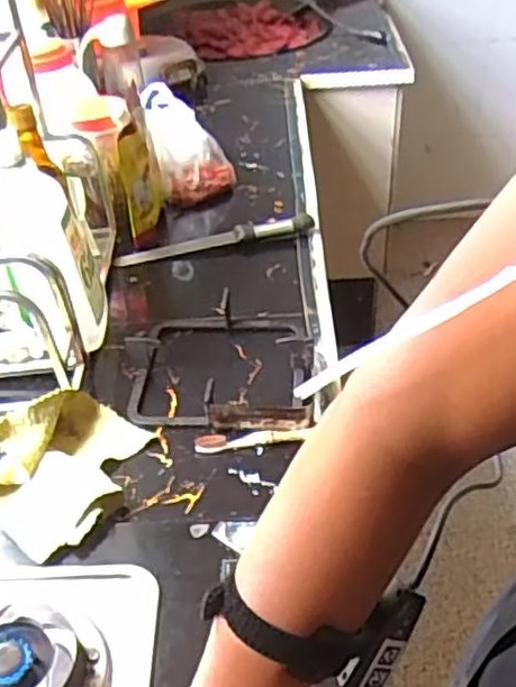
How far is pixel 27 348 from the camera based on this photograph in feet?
3.114

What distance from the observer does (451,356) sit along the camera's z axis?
30.6 cm

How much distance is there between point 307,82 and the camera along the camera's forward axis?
1.747m

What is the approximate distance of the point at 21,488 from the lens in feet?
2.527

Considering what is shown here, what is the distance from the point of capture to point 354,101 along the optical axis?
5.965 ft

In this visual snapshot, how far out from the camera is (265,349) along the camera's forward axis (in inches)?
38.04

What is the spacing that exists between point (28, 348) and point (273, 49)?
4.227ft

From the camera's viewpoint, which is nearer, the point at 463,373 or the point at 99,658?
the point at 463,373

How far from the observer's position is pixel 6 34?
41.15 inches

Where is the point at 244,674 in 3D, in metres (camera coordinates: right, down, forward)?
(-0.007, 0.174, 0.372)

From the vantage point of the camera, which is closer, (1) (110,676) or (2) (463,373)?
(2) (463,373)

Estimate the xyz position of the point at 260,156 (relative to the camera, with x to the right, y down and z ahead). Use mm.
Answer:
(1, -335, 1452)

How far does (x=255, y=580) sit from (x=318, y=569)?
36mm

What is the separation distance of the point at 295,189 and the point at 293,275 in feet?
0.968

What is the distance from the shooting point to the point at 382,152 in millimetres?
1924

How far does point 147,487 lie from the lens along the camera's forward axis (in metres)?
0.787

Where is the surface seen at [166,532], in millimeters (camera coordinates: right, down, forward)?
(-92, 191, 726)

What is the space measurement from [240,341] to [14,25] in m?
0.504

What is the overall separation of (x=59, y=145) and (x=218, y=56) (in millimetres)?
892

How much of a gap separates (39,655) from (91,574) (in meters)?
0.095
